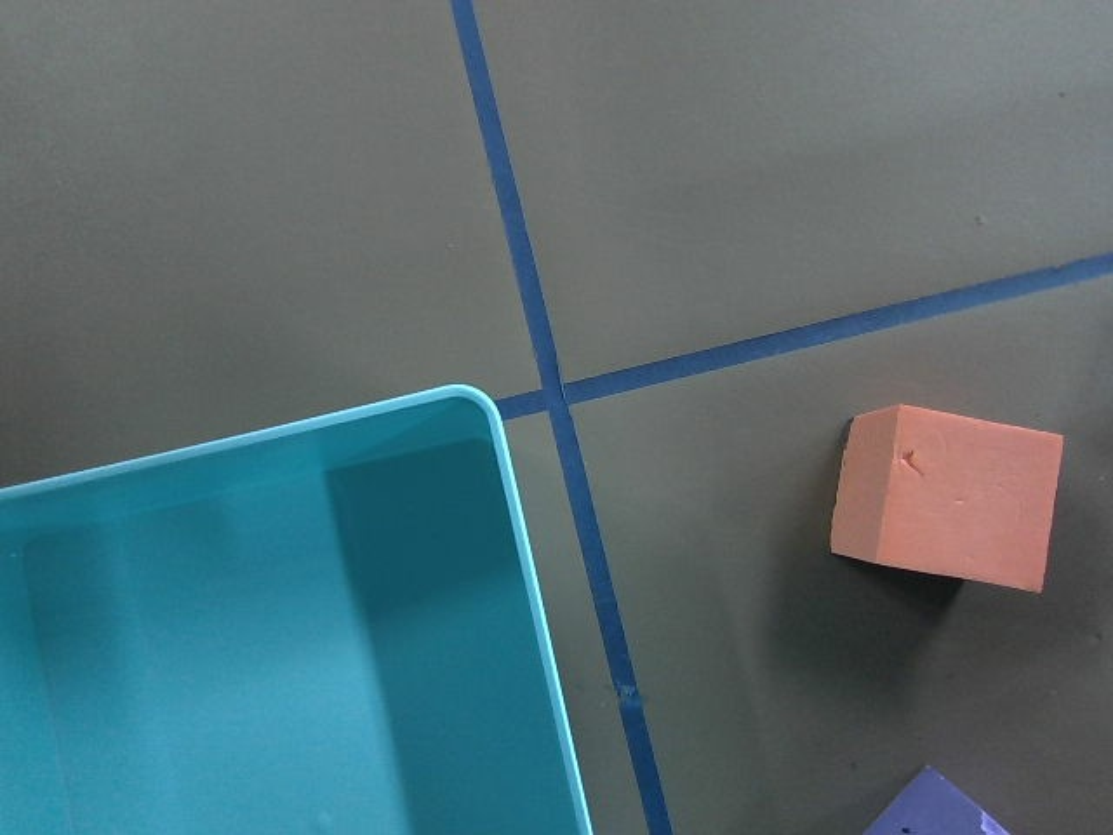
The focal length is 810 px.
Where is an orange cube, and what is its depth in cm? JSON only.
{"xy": [945, 494], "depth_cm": 30.3}
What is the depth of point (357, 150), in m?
0.37
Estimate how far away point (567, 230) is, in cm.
37.0
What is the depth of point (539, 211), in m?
0.37
